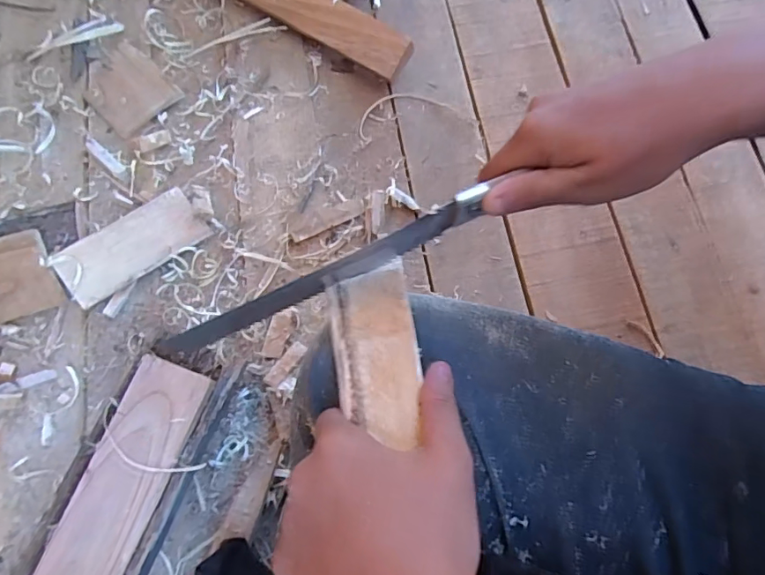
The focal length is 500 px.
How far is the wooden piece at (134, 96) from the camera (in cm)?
56.1
